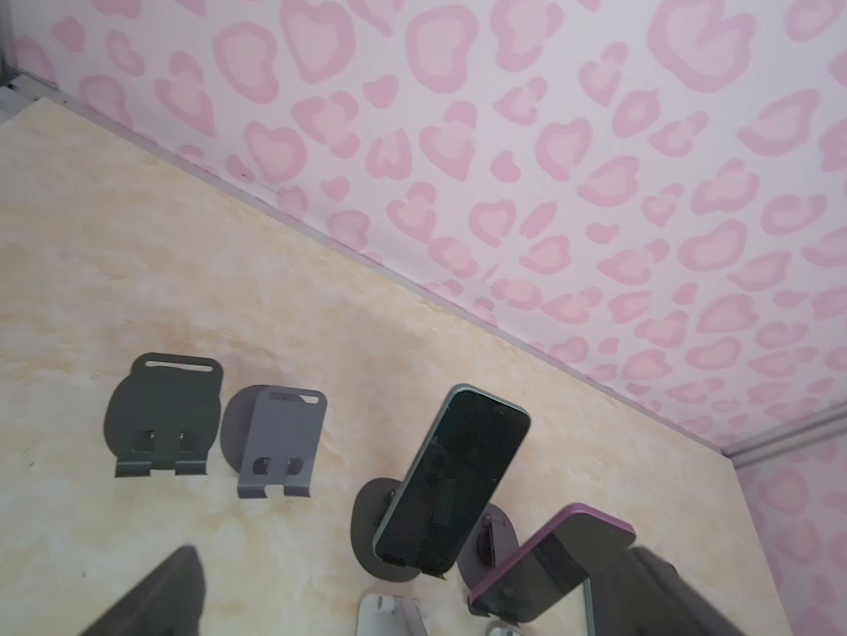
where is the grey stand at (x=274, y=418) relative to the dark round phone stand at (x=374, y=497) in camera left/right, up/down, forward/back terms? Left 7.4 cm / up 8.2 cm / back 6.3 cm.
Across the image, toward the back phone at (x=478, y=429), which way does the grey stand at (x=274, y=418) need to go? Left or right? Right.
